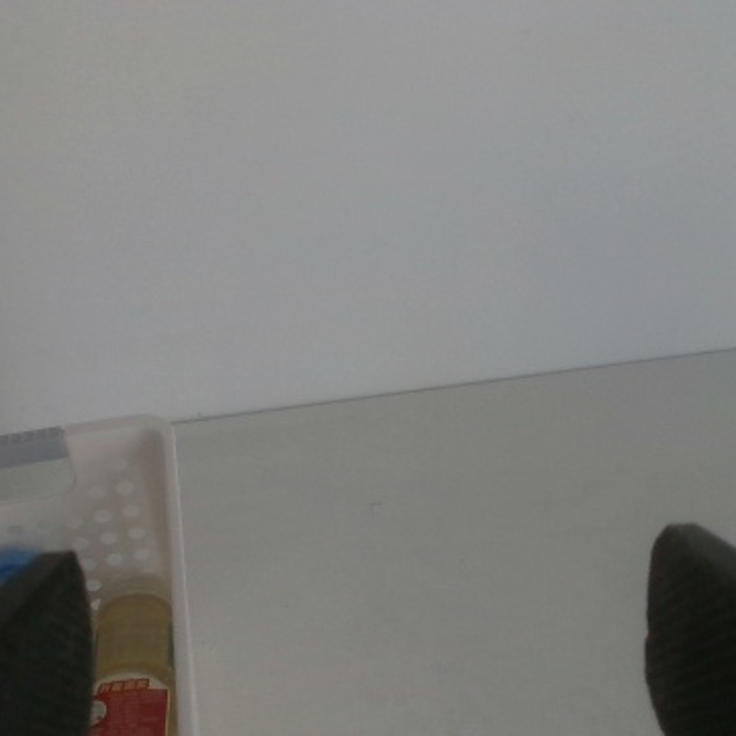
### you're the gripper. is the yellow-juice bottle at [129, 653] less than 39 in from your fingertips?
Yes.

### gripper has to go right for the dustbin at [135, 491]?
No.

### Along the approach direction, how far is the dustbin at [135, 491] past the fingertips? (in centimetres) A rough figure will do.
33 cm.

